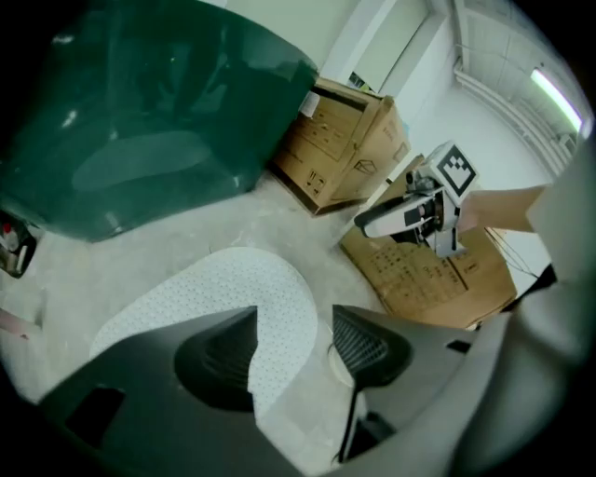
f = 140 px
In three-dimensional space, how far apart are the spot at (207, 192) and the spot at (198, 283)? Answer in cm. 29.1 cm
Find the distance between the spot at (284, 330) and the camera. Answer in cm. 31.1 cm
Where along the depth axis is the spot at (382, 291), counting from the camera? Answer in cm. 48.1 cm
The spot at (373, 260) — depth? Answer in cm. 47.7 cm
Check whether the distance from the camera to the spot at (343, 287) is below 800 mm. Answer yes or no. yes
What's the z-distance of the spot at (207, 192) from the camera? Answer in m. 0.405 m
